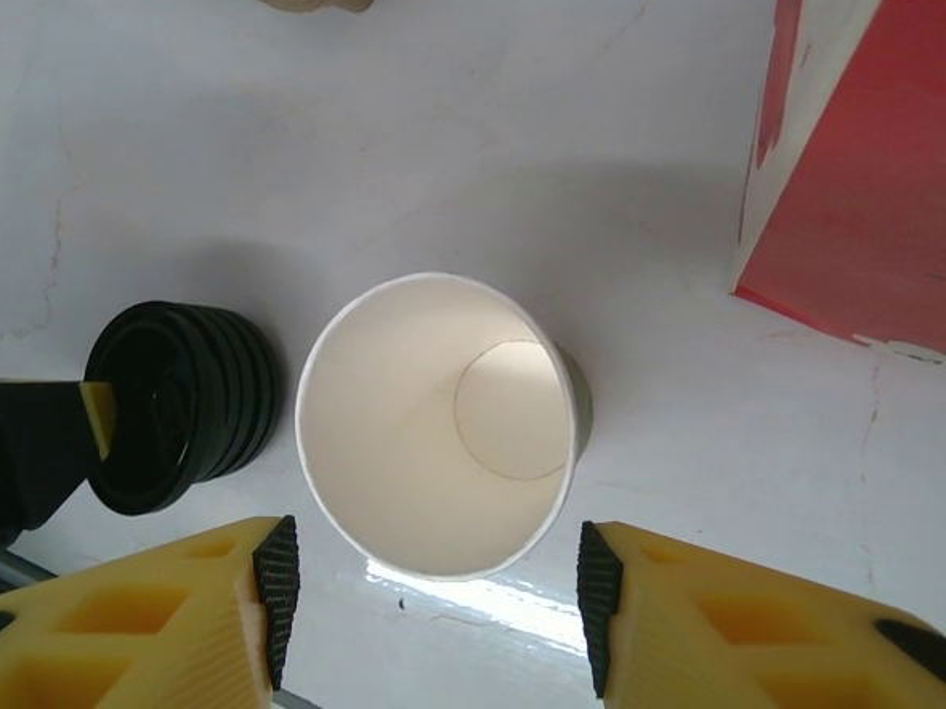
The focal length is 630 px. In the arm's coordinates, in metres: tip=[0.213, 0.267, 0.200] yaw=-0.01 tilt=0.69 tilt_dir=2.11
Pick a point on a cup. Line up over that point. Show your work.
Cup: pixel (441, 413)
Spot straight below the gripper: (559, 480)
Error right in the image: about -0.071 m
Error up in the image: about 0.014 m
Image right, in the arm's axes = (cos(yaw), sin(yaw)) = (cos(-0.01), sin(-0.01)) = (1.000, -0.010)
Image up, in the arm's axes = (-sin(yaw), cos(yaw)) = (0.010, 1.000)
Move = error right * image right + error up * image up = -0.071 * (1.000, -0.010) + 0.014 * (0.010, 1.000) = (-0.071, 0.015) m
Target = tip + move = (0.213, 0.267) + (-0.071, 0.015) = (0.142, 0.282) m
Distance to move = sqrt((-0.071)^2 + 0.015^2) = 0.073 m
Lined up before moving (within 0.02 m)? 0.073 >= 0.02, so no
